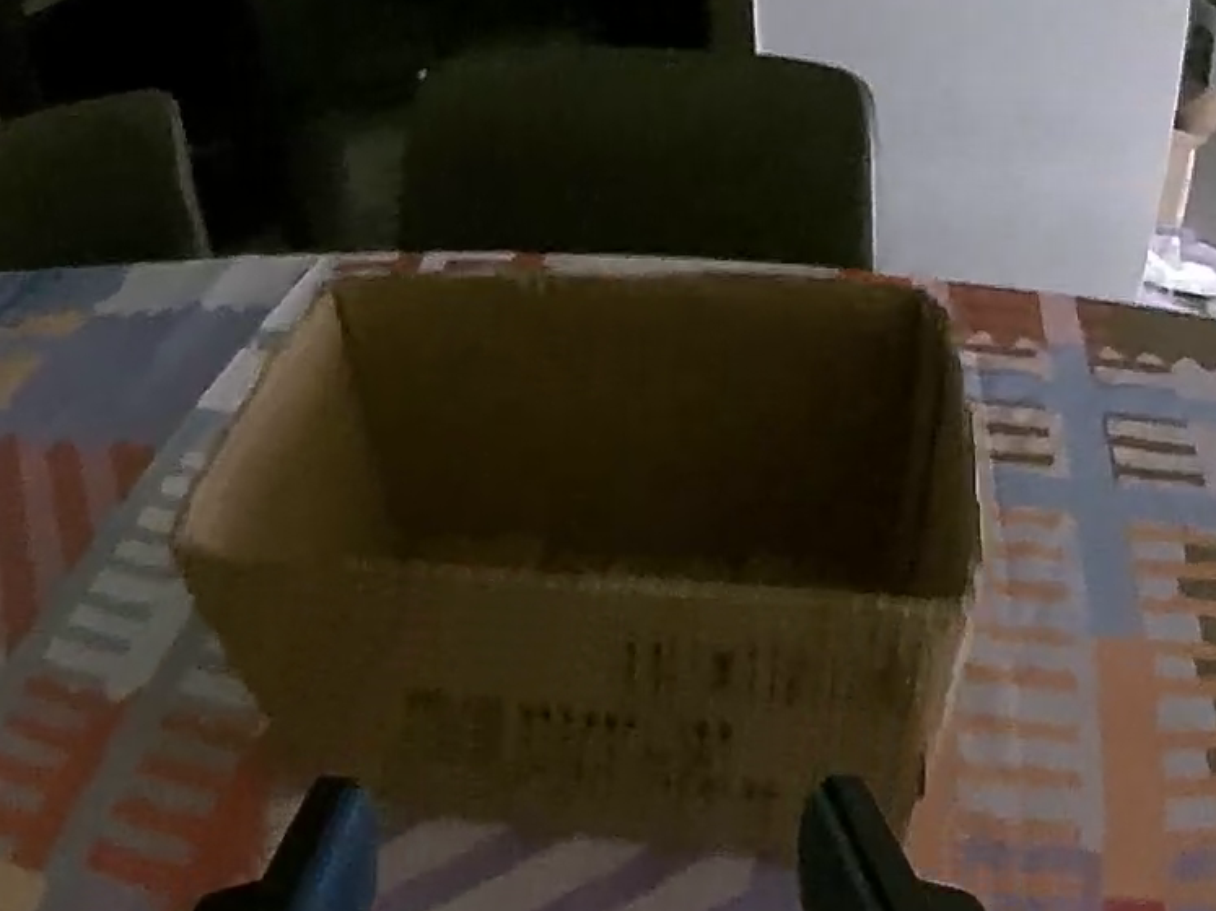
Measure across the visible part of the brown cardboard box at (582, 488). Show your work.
True span: about 20.2 cm
Edge pixels: (552, 829), (601, 277)
Span in the image = sqrt((601 - 552)^2 + (829 - 277)^2) = 554 px
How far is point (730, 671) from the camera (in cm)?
26.7
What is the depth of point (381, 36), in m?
1.459
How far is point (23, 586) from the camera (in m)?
0.503
